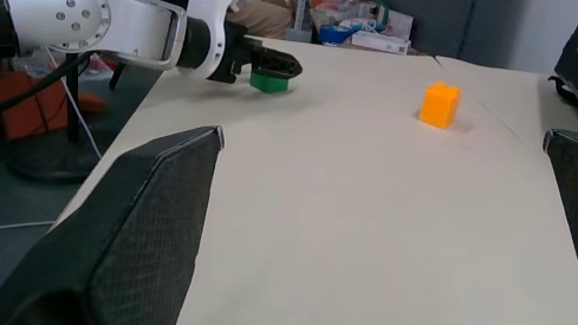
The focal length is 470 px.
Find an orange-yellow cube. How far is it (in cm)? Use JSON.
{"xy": [441, 98], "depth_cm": 52.4}
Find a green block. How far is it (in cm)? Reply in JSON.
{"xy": [268, 84], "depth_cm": 52.0}
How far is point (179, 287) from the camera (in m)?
0.076
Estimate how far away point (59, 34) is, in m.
0.346
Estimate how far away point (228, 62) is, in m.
0.471
